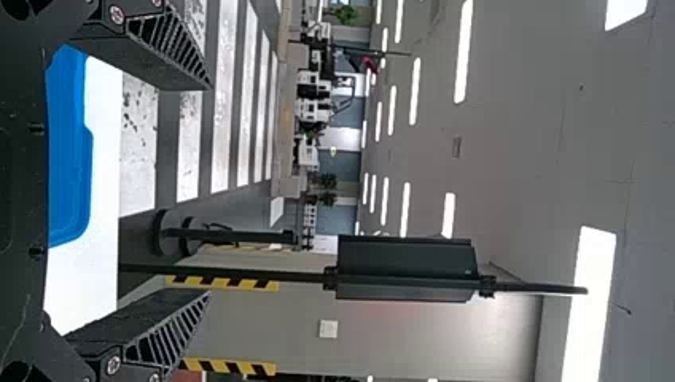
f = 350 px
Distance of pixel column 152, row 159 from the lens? roughly 7.0 ft
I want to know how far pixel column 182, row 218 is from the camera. roughly 8.6 ft
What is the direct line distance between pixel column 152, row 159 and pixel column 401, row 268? roughly 5.3 ft
